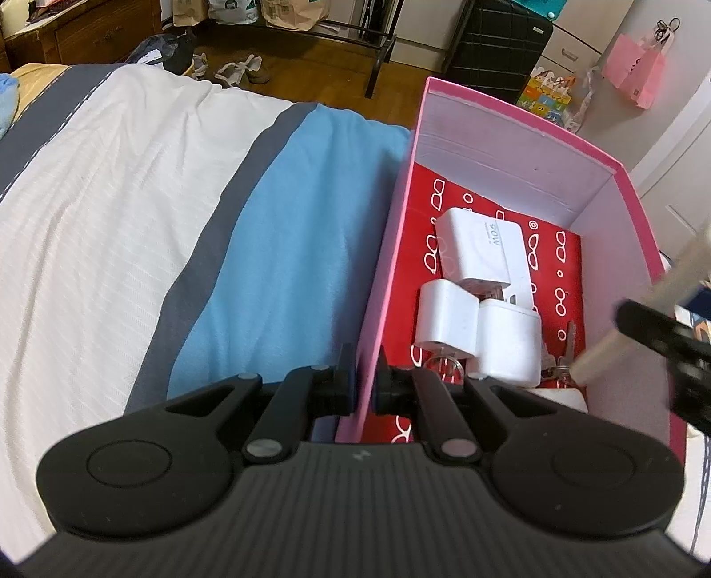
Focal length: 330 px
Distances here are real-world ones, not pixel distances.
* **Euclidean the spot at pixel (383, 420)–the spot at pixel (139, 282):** 7.7 inches.
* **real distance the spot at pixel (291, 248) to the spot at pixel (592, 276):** 10.8 inches.
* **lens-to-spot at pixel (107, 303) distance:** 7.7 inches.
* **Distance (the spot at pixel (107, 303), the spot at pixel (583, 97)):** 72.7 inches.
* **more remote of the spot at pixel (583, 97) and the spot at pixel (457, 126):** The spot at pixel (583, 97).
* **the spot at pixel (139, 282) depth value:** 8.2 inches.
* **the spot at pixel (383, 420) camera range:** 6.6 inches.
